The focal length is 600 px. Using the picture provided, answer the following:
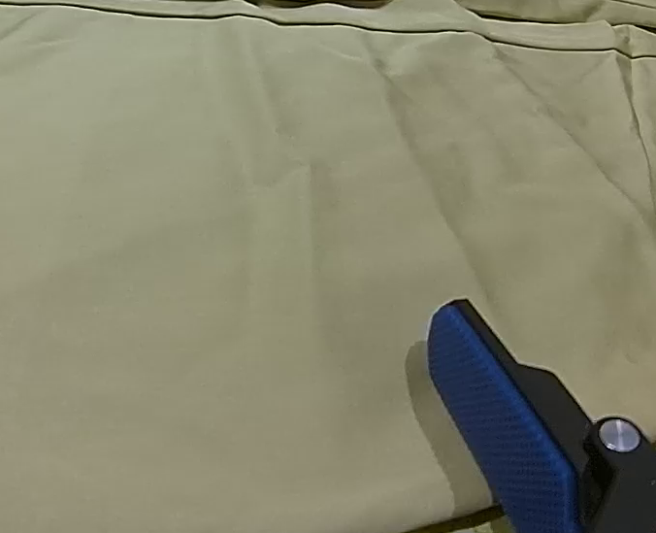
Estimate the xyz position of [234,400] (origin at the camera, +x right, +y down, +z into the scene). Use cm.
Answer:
(-1.7, 2.6, 11.0)

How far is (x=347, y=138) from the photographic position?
0.170m

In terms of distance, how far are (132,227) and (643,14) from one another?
0.318 metres

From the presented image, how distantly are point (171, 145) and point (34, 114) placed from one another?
4.7 centimetres

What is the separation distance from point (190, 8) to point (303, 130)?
10.0cm

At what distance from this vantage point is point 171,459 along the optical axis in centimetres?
10.0

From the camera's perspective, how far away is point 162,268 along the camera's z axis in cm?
13.1

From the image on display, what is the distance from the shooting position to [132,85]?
0.589 ft

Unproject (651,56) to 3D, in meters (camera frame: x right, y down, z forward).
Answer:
(0.174, -0.095, 0.263)

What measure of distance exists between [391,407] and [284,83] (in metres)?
0.115

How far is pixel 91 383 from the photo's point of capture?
10.7 centimetres

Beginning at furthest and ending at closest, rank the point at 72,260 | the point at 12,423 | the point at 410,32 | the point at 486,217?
the point at 410,32 → the point at 486,217 → the point at 72,260 → the point at 12,423

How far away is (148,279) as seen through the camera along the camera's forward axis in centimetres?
12.9

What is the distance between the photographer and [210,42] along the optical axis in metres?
0.205

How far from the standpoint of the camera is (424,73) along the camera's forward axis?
20.3 cm

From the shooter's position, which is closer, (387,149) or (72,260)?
(72,260)

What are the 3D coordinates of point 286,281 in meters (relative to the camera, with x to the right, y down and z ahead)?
(-0.009, 0.003, 0.131)

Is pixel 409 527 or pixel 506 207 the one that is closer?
pixel 409 527

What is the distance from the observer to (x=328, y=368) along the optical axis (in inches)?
4.61

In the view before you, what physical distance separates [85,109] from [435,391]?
0.130m

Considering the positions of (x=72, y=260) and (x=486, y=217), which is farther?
(x=486, y=217)

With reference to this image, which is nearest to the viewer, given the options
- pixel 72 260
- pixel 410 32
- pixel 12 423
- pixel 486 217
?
pixel 12 423

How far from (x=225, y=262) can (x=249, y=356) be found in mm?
26
